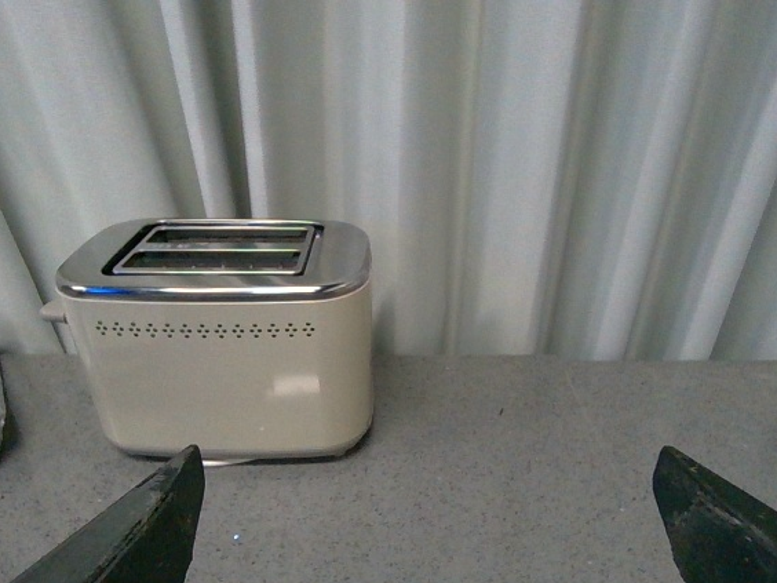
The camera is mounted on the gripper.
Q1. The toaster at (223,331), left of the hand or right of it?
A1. left

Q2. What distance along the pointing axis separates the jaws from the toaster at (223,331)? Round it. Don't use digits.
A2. eleven inches

